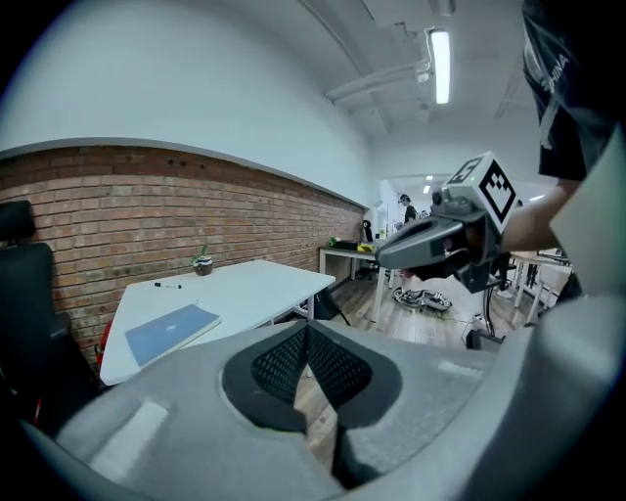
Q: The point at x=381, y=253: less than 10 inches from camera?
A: Yes
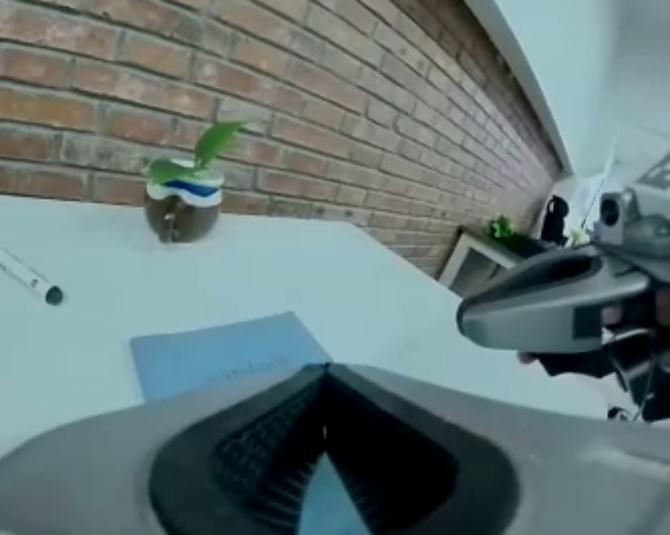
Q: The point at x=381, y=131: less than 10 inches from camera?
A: No
